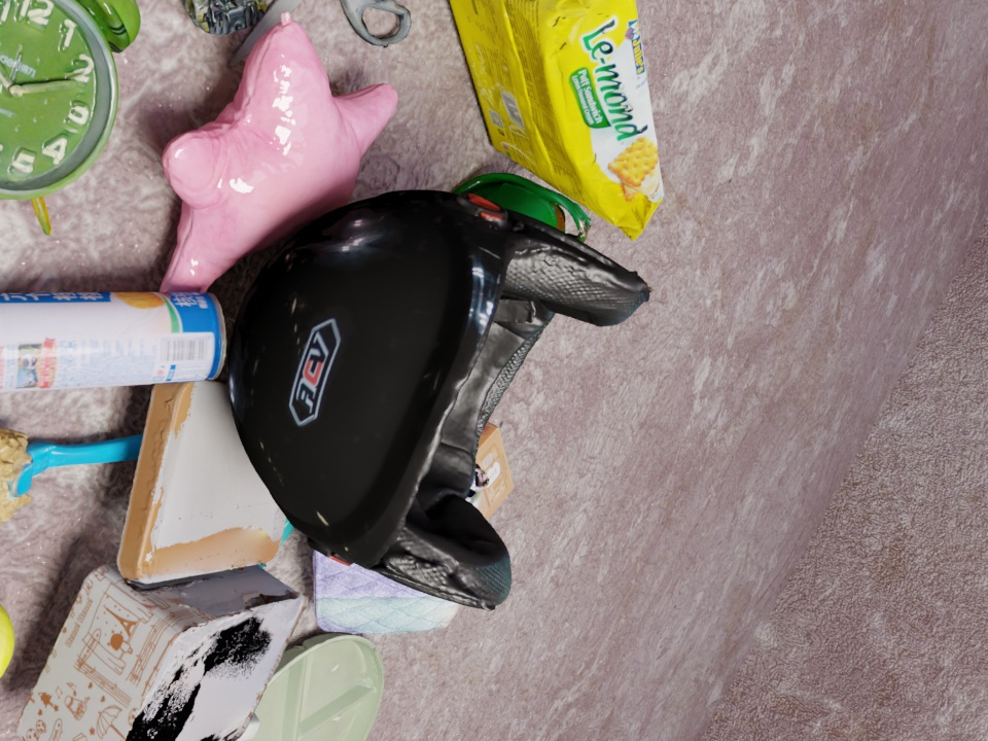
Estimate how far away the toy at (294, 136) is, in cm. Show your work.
Opposite edges: (329, 90), (159, 288)
True size: about 16.1 cm
Size in the image = sqrt((329 - 159)^2 + (288 - 90)^2) = 261 px
Focal length: about 940 px
Distance = focal length * true size / size in the image = 940 * 16.1 / 261 = 58.0 cm
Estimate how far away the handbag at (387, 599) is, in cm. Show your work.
Opposite edges: (313, 573), (492, 478)
True size: about 16.6 cm
Size in the image = sqrt((492 - 313)^2 + (573 - 478)^2) = 203 px
Distance = focal length * true size / size in the image = 940 * 16.6 / 203 = 76.9 cm
